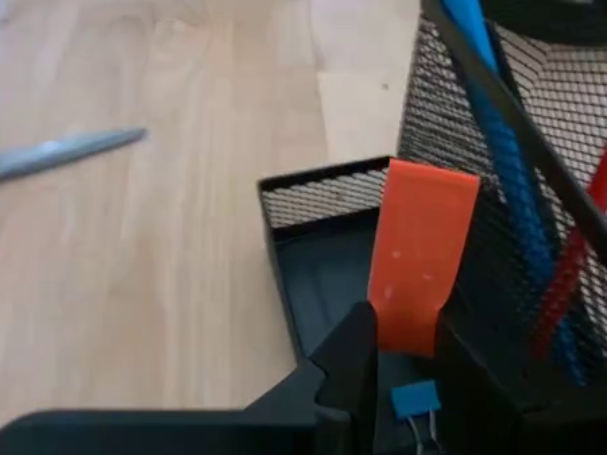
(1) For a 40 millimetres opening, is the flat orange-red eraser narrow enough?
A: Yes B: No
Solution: A
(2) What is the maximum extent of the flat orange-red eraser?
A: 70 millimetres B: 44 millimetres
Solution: B
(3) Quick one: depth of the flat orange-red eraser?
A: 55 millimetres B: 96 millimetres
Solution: B
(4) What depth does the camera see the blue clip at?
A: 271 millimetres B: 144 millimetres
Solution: B
